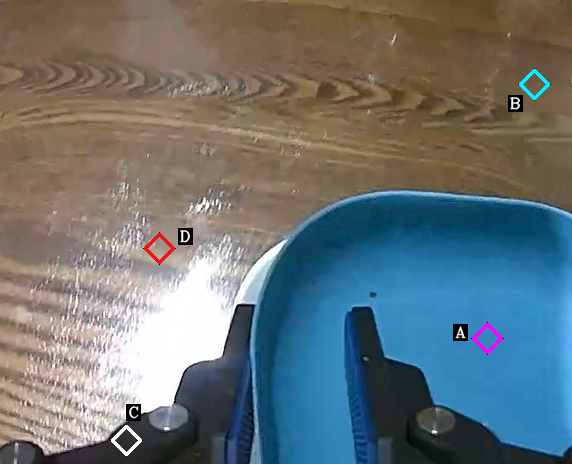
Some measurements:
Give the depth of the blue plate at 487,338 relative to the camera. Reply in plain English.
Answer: The distance between the lens and the blue plate at 487,338 is 141 mm.
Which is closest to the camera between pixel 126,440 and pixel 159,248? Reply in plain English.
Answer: Comparing pixel 126,440 and pixel 159,248, the smaller distance from the camera belongs to pixel 126,440.
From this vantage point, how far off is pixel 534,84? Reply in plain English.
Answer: Pixel 534,84 appears at a camera distance of 287 mm.
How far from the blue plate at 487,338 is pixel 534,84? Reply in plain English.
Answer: The Euclidean distance from pixel 534,84 to the blue plate at 487,338 measures 217 mm.
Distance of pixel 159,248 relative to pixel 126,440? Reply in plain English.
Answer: Straight-line distance, pixel 126,440 to pixel 159,248: 152 mm.
